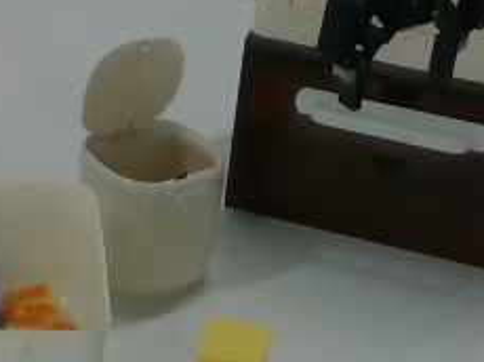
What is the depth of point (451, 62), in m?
1.019
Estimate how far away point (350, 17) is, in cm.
93.2
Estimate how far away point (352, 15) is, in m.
0.932
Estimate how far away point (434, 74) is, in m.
1.040
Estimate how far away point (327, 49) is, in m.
0.957
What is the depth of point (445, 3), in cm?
96.4
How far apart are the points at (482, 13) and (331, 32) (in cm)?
13.4
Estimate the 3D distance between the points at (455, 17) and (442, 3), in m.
0.025
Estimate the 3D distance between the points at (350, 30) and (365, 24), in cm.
3.0
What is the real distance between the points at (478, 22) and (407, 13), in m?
0.087
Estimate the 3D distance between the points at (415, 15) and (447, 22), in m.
0.034
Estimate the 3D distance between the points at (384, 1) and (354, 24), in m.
0.029
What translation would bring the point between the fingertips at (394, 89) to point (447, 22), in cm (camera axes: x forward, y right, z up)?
-3.2, 3.5, 4.7
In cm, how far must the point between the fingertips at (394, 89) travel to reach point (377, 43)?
6.9
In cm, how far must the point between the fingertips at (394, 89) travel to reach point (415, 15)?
7.1
